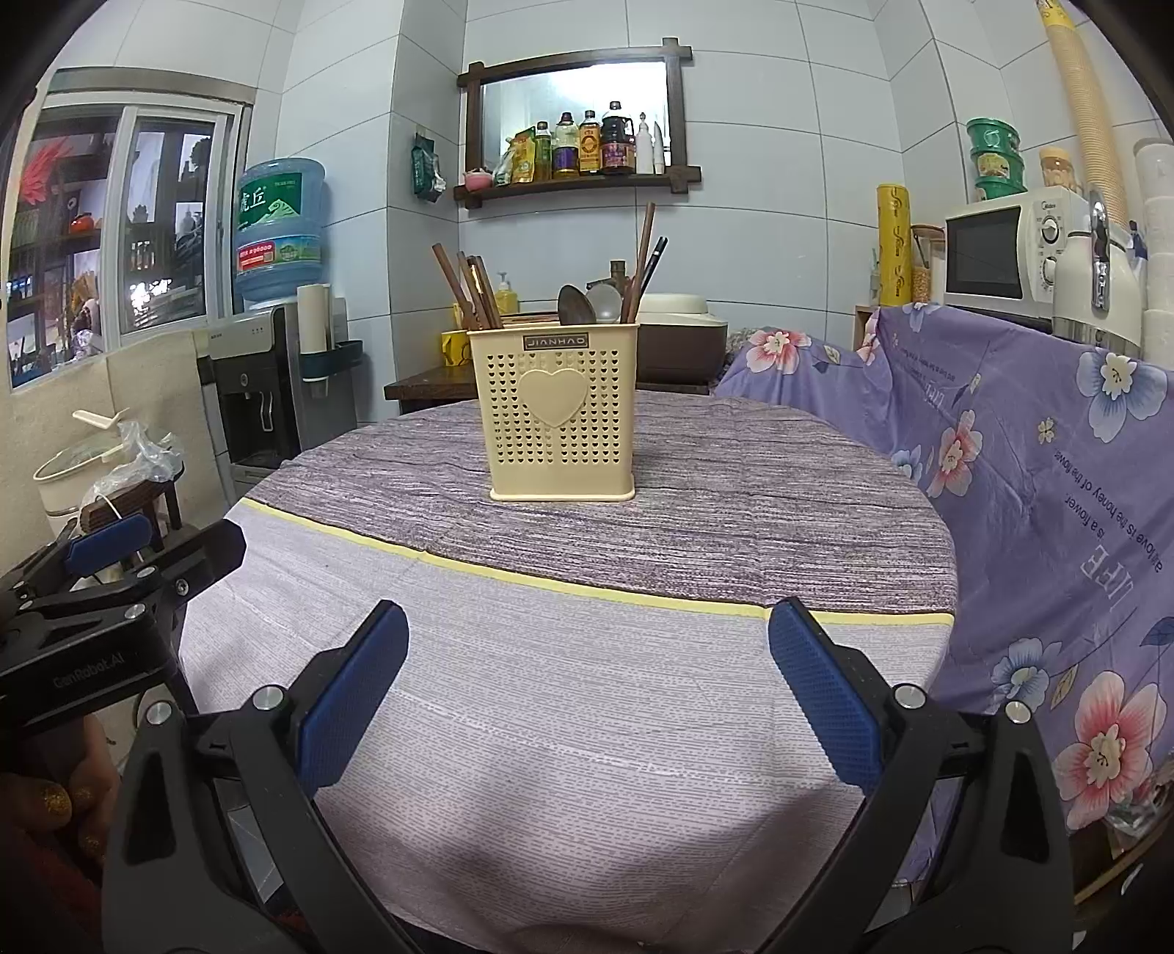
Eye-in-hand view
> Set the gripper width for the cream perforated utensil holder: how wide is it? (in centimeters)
12.8
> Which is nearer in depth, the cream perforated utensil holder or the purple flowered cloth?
cream perforated utensil holder
